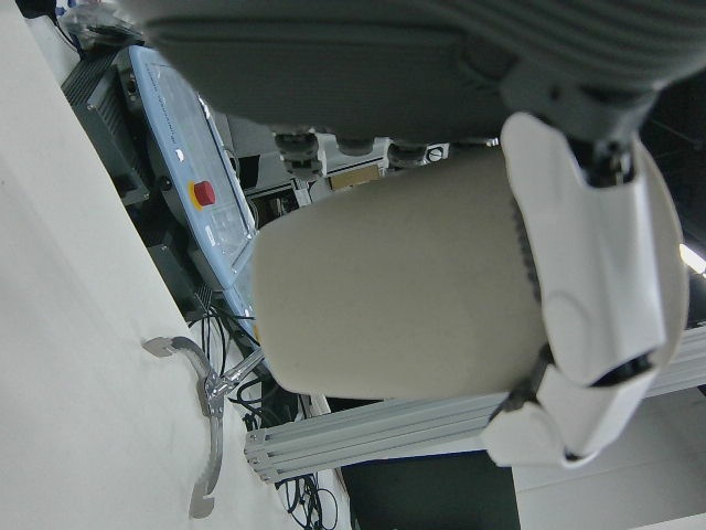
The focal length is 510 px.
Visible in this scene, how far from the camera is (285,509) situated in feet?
2.286

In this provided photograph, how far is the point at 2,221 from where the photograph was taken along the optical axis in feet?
1.043

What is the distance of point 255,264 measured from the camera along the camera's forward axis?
12.9 centimetres

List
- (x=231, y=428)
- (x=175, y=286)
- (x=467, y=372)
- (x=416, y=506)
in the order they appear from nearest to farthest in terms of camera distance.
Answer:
1. (x=467, y=372)
2. (x=231, y=428)
3. (x=175, y=286)
4. (x=416, y=506)

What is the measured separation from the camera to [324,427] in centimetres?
59.5

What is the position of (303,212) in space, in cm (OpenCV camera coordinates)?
(-1.3, -1.3, 13.1)

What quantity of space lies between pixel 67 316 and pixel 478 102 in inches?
14.01

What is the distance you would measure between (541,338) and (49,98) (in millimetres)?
428

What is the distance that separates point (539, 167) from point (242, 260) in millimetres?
680

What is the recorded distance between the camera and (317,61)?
0.253ft

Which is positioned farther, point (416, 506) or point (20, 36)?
point (416, 506)

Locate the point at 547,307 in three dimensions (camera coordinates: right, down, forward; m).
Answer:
(0.032, 0.007, 0.085)

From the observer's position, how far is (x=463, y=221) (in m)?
0.108

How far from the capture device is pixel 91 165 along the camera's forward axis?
1.415ft

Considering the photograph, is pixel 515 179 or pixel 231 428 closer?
pixel 515 179

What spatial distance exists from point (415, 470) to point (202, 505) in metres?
0.635

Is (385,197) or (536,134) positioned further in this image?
(385,197)

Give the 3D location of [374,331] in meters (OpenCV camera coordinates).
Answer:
(0.004, 0.015, 0.113)

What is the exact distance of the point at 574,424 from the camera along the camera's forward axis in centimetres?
9.3

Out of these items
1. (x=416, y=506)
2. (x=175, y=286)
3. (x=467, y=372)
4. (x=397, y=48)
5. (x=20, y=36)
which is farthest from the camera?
(x=416, y=506)

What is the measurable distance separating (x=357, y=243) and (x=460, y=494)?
1029mm

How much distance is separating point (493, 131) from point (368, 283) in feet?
0.134

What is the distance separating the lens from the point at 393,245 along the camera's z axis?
11.2 centimetres
